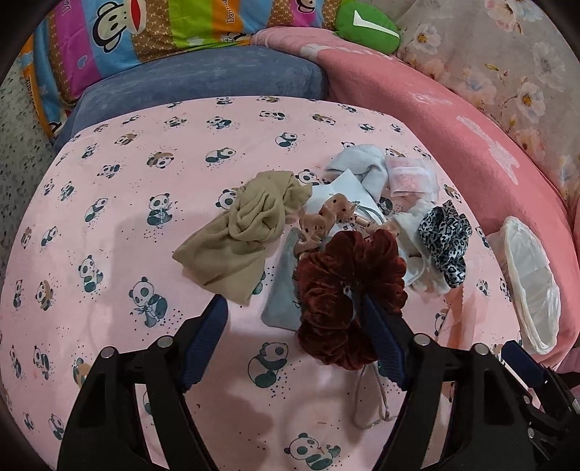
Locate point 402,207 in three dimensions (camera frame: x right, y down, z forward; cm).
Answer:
(11.4, -3.2, 21.9)

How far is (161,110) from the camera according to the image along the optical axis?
0.263m

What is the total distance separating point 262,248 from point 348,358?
9.0 centimetres

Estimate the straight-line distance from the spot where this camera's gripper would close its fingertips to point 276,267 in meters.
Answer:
0.034

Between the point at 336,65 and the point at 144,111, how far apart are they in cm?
50.3

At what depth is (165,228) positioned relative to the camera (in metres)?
0.159

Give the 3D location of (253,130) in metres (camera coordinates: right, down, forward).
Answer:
(-0.050, -0.129, 0.244)

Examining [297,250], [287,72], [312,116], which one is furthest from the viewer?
[287,72]

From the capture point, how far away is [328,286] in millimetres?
123

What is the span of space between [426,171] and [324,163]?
10.7 cm

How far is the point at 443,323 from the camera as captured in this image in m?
0.153

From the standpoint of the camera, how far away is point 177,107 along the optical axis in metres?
0.268

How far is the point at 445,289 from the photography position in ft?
0.499

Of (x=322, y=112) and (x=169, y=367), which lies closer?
(x=169, y=367)

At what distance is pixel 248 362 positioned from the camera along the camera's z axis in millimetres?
122

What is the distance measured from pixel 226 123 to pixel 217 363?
0.860ft

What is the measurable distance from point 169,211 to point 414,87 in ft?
1.991

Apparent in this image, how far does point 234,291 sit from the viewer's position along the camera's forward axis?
0.139m

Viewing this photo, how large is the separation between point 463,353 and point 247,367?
0.391 feet

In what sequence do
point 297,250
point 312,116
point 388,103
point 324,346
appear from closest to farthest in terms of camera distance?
point 324,346 < point 297,250 < point 312,116 < point 388,103

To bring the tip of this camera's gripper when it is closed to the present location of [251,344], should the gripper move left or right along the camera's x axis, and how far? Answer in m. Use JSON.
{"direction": "left", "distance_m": 0.028}

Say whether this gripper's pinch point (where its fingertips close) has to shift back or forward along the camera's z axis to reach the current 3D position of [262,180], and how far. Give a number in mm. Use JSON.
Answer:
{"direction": "forward", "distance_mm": 23}

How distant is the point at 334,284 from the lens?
0.123 meters

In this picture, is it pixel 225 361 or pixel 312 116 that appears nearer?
pixel 225 361

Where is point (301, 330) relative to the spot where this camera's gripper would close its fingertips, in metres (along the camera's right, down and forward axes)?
(0.004, 0.022, -0.004)

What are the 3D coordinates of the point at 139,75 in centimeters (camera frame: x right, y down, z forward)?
(-41.8, -43.3, 36.4)

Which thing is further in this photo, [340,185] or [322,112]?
[322,112]
